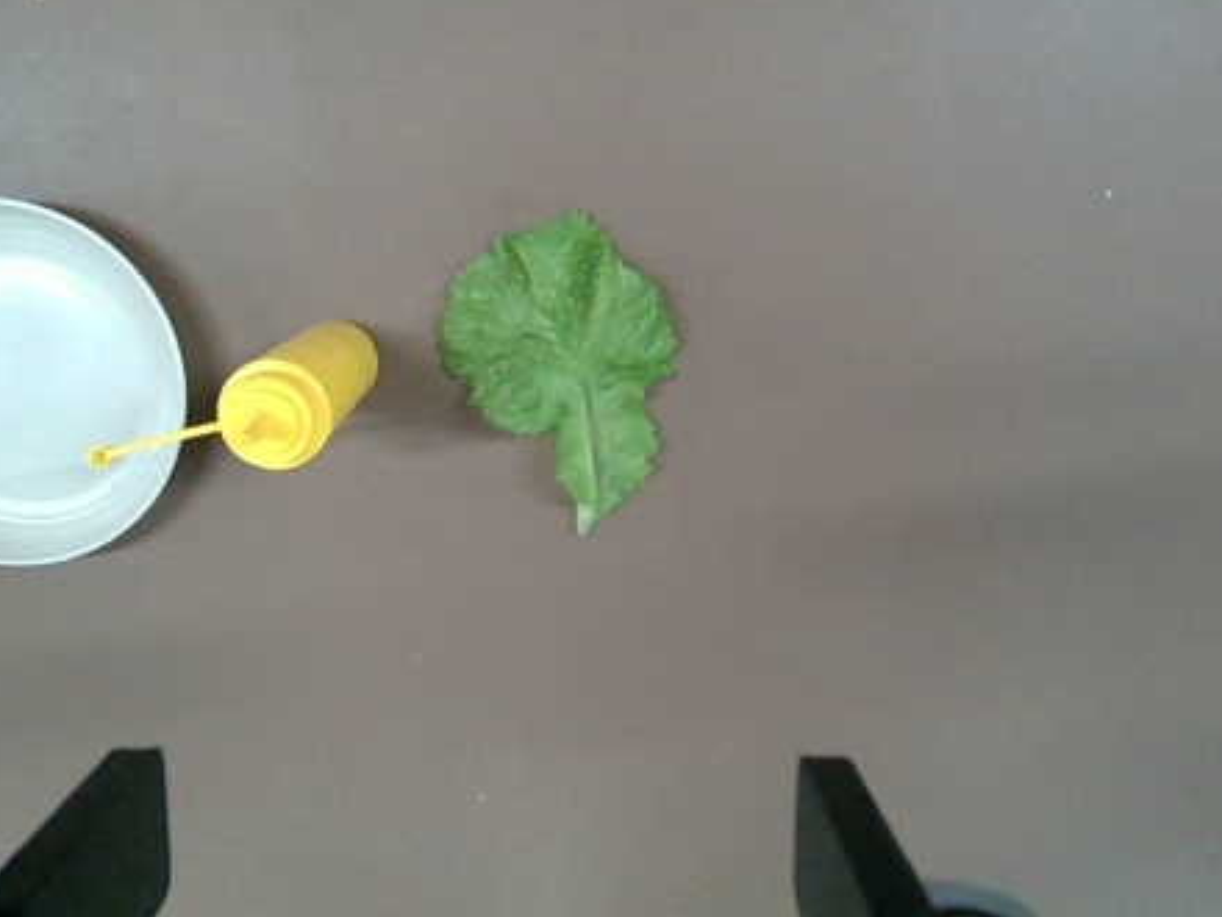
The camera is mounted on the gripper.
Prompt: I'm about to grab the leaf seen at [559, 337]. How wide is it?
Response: approximately 14.0 cm

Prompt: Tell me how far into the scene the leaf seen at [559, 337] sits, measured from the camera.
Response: approximately 56.7 cm

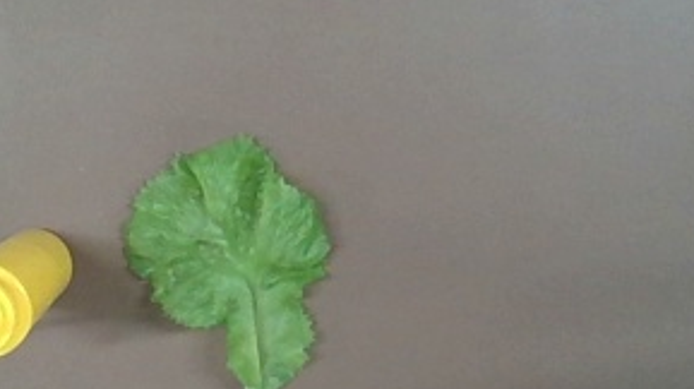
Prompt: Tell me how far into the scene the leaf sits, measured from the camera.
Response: approximately 56.8 cm

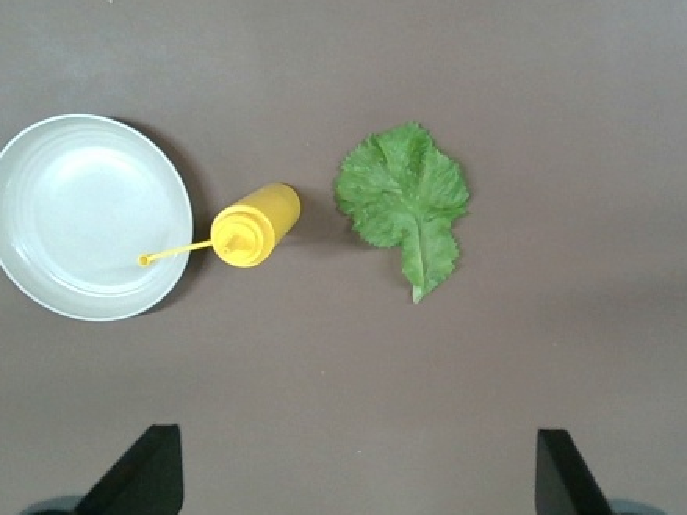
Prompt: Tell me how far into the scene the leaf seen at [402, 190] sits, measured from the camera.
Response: approximately 56.7 cm

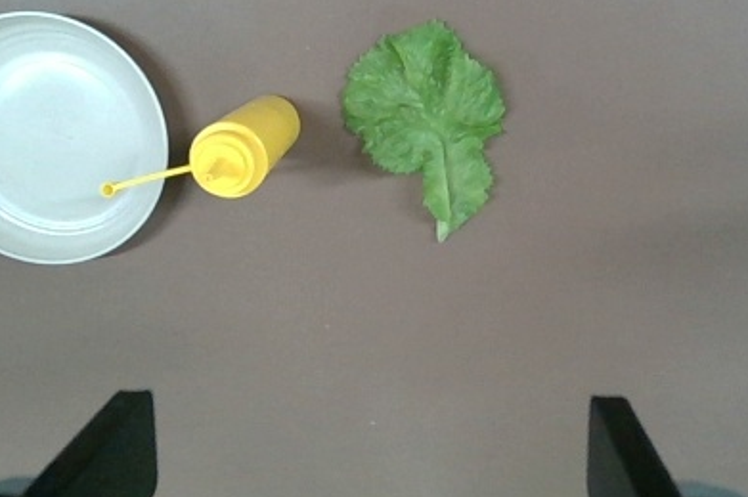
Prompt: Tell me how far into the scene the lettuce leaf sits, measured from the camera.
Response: approximately 56.8 cm

